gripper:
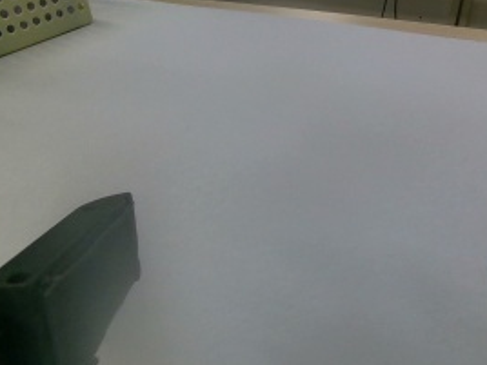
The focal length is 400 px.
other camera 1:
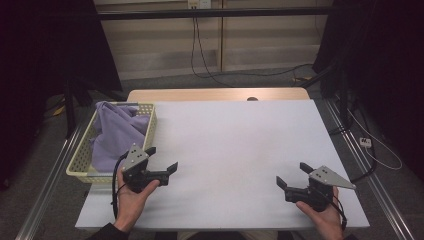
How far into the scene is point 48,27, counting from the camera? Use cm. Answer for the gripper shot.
46.0 centimetres.
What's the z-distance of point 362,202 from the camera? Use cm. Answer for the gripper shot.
20.7 centimetres.
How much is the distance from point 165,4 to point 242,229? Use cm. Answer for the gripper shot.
43.0 centimetres.
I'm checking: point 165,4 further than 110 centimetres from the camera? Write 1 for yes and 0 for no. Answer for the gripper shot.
0
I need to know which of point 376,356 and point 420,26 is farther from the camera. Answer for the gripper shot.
Point 420,26.
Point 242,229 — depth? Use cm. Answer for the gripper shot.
20.3 centimetres.
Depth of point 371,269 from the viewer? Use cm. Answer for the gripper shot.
17.4 centimetres.
